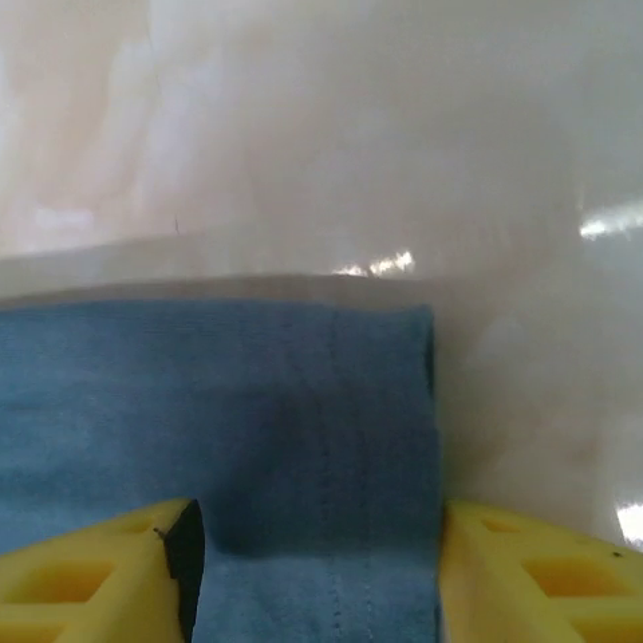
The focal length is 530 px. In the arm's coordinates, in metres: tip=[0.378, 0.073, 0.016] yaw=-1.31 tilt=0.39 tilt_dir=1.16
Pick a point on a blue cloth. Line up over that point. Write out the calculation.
Blue cloth: pixel (39, 422)
Spot straight below the gripper: (318, 525)
Error right in the picture: about -0.059 m
Error up in the picture: about 0.014 m
Picture right, in the arm's axes = (cos(yaw), sin(yaw)) = (cos(-1.31), sin(-1.31)) = (0.258, -0.966)
Picture up, in the arm's axes = (-sin(yaw), cos(yaw)) = (0.966, 0.258)
Move = error right * picture right + error up * picture up = -0.059 * (0.258, -0.966) + 0.014 * (0.966, 0.258) = (-0.002, 0.061) m
Target = tip + move = (0.378, 0.073) + (-0.002, 0.061) = (0.376, 0.134) m
Length of the move = sqrt((-0.002)^2 + 0.061^2) = 0.061 m
Lined up already (within 0.02 m)? 0.061 >= 0.02, so no
